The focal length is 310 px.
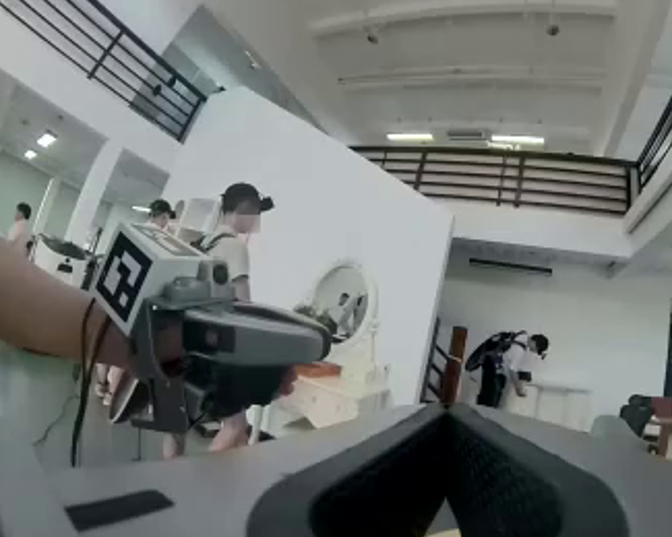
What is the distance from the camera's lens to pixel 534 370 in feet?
11.75

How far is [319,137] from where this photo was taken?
2977mm

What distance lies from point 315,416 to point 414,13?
18.652 ft

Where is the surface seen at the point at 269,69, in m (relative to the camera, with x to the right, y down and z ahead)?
(-1.372, -3.478, 5.270)

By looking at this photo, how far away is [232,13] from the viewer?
4298 millimetres

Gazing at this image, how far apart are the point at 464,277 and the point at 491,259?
1.607 ft

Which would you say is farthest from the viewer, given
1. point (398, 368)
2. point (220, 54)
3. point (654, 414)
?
point (220, 54)

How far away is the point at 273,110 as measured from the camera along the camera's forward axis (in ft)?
11.39

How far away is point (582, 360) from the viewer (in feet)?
10.72

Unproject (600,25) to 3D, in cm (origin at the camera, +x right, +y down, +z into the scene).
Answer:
(359.1, -374.3, 276.4)

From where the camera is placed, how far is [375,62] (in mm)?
5612

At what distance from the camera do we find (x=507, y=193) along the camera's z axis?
3428mm

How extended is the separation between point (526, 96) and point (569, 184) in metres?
2.99

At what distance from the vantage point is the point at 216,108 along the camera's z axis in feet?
13.76

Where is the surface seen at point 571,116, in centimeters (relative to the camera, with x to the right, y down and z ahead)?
(444.0, -309.9, 458.5)

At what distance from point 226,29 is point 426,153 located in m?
3.86

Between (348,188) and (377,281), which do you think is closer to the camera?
(377,281)

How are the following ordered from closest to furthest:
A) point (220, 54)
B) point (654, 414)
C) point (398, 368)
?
point (398, 368) → point (654, 414) → point (220, 54)

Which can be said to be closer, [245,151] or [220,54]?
[245,151]

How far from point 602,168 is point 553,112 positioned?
2.86 meters

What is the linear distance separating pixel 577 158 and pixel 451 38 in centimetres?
319.5

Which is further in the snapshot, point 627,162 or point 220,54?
point 220,54

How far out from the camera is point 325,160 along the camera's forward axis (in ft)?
9.36
